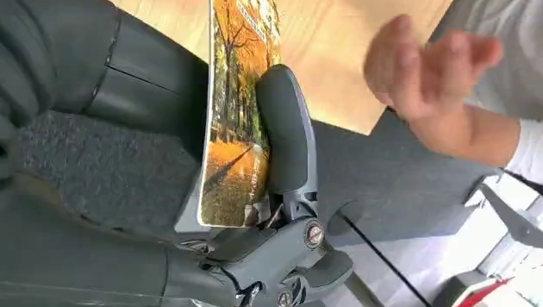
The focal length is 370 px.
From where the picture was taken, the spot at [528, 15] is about 0.66 meters away.
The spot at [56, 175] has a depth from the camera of 1.14 meters.
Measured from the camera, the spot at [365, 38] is 0.51 meters away.
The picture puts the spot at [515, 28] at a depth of 0.68 meters.
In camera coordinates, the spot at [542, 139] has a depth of 0.61 meters.
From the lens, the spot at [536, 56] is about 0.65 meters away.
